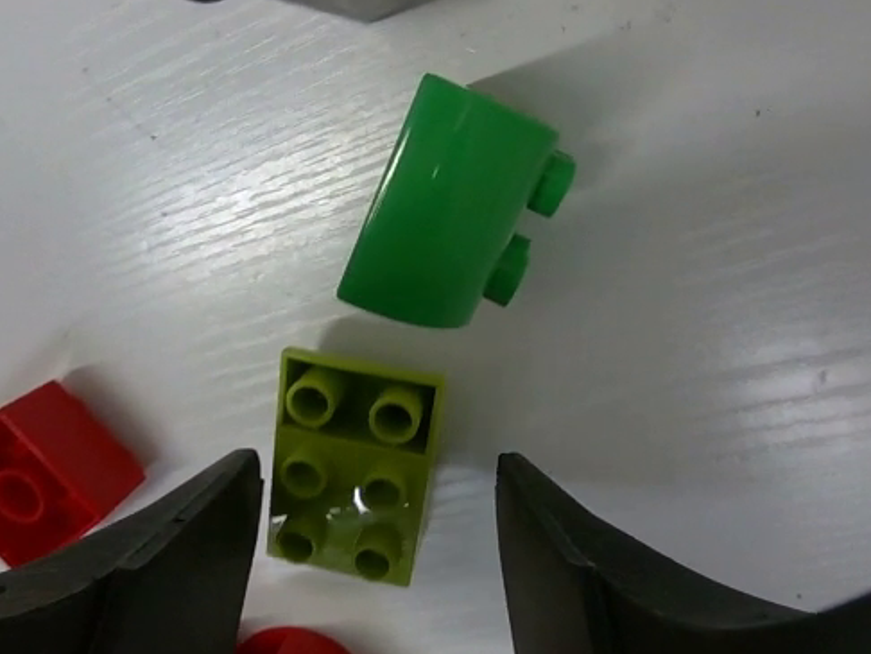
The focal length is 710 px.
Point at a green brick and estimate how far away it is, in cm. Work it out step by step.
Location: (357, 421)
Edge pixels: (274, 454), (428, 480)
Apparent span = √((428 − 274)² + (480 − 454)²) = 156 px
Real span ≈ 3.1 cm
Distance from the camera = focal length × real span / apparent span = 710 × 3.1 / 156 = 14.1 cm
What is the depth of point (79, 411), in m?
0.162
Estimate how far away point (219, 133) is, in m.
0.139
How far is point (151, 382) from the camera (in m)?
0.162
